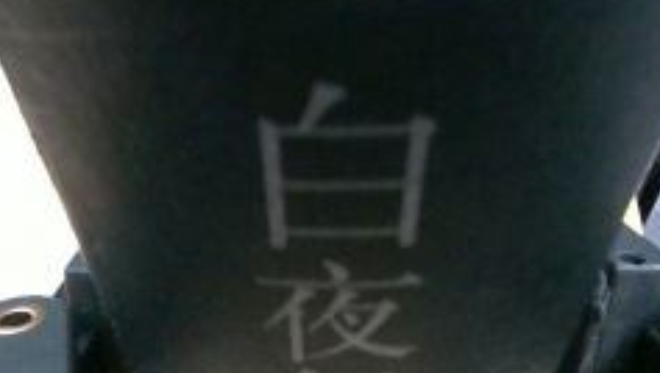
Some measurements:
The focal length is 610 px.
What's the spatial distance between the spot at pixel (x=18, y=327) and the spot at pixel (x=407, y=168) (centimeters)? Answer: ~5.8 centimeters
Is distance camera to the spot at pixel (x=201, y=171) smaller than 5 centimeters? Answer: yes
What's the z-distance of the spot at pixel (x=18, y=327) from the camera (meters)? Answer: ~0.072 meters
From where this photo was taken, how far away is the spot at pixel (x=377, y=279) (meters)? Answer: ~0.045 meters
